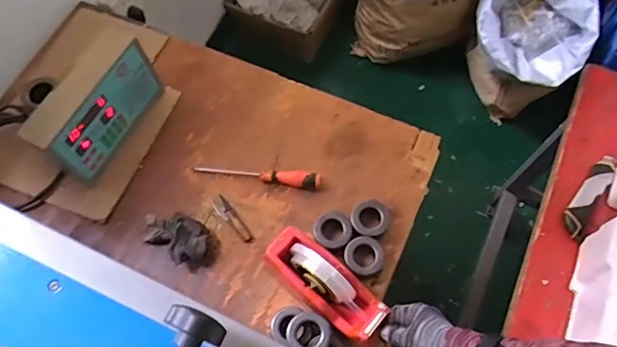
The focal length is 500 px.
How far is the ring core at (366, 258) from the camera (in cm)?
78.3
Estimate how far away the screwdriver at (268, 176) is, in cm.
84.9
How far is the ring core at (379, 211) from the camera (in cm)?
80.8
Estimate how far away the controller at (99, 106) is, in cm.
82.5
